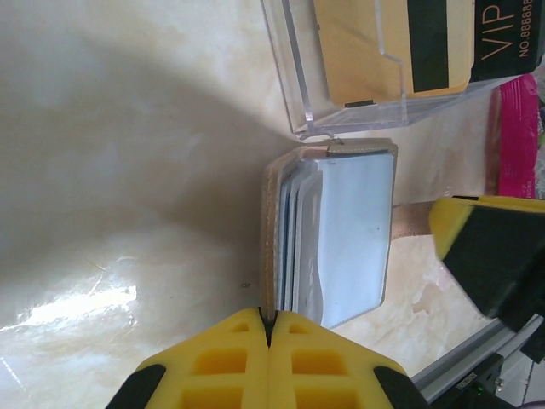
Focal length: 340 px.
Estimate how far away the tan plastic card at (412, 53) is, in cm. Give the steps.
True size ~ 5.8 cm
Edge pixels: (322, 53), (473, 53)
Size in the image = 473 - 322 = 151 px
Distance = focal length * true size / size in the image = 340 * 5.8 / 151 = 13.1 cm
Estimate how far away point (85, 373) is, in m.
0.120
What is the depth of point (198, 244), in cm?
13.7
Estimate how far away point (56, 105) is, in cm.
9.8
